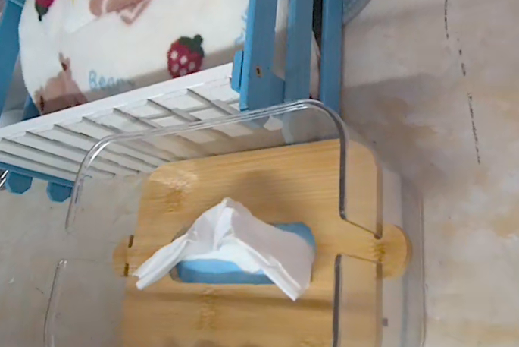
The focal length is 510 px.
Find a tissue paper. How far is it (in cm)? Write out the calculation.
Location: (226, 235)
Endpoints: (171, 242), (315, 252)
Apparent size = sqrt((315 - 171)^2 + (252 - 242)^2) = 144 px
Real size: about 7.4 cm
Depth = focal length * real size / apparent size = 510 * 7.4 / 144 = 26.2 cm
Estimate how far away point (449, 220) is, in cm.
29.8
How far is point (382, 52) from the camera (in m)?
0.359
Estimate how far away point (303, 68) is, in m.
0.323
